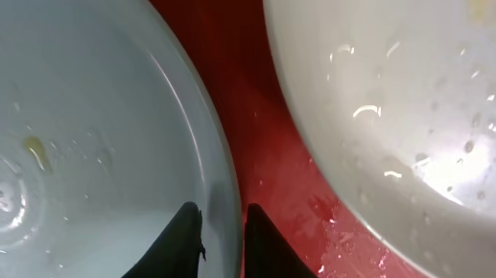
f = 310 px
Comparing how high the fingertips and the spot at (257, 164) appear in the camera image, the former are lower.
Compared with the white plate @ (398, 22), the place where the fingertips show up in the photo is lower.
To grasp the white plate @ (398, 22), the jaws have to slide right.
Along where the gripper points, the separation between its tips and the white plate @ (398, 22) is 1.2 cm.
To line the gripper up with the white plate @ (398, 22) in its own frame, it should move 4.8 cm right and 5.7 cm up.
